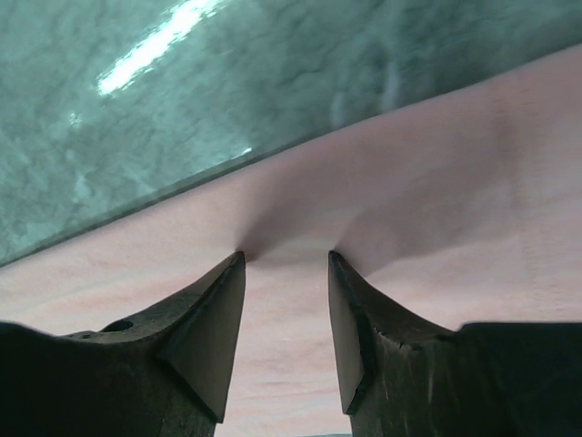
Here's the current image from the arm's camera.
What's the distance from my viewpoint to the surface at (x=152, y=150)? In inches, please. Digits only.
5.0
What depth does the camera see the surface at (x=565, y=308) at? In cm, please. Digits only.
14.8
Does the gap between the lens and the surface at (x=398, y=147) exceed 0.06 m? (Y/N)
Y.
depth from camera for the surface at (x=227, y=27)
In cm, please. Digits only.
9.7
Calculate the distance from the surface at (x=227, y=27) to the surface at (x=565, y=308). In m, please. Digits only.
0.167
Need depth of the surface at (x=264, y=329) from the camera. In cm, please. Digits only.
19.1
